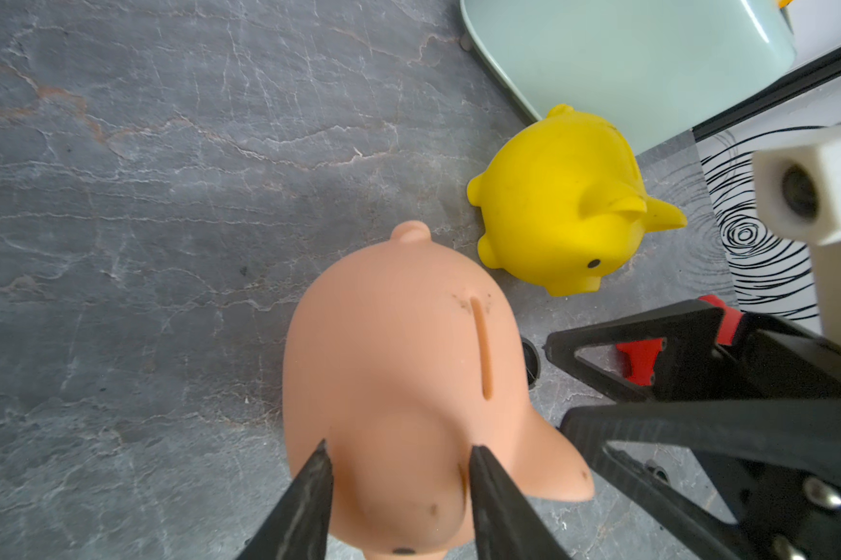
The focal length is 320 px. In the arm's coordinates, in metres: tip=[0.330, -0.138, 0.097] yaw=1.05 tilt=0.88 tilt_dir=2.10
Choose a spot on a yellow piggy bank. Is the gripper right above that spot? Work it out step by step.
Yellow piggy bank: at (564, 208)
Going straight down, the gripper lands at: (398, 457)
Offset right in the image ≈ 0.123 m
Offset up in the image ≈ 0.111 m
Image right, in the arm's axes = (cos(yaw), sin(yaw)) = (cos(1.05), sin(1.05)) = (0.498, 0.867)
Image up, in the arm's axes = (-sin(yaw), cos(yaw)) = (-0.867, 0.498)
Move = offset right × image right + offset up × image up = 0.123 × (0.498, 0.867) + 0.111 × (-0.867, 0.498) = (-0.035, 0.162) m
Goal = tip + move = (0.330, -0.138) + (-0.035, 0.162) = (0.295, 0.024) m
Length of the move = √((-0.035)² + 0.162²) = 0.166 m
Lined up (within 0.02 m)? 0.166 ≥ 0.02, so no
